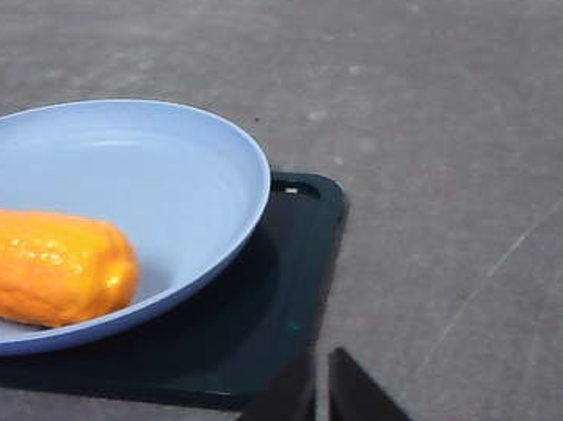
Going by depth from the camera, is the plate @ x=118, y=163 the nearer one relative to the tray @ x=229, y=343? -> no
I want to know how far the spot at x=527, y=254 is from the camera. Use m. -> 0.342 m
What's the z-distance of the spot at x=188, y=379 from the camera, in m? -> 0.278 m
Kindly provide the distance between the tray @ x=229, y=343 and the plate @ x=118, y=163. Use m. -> 0.159 m
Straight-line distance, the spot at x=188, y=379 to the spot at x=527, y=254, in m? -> 0.175 m
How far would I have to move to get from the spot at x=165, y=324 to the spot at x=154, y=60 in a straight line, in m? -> 0.329 m
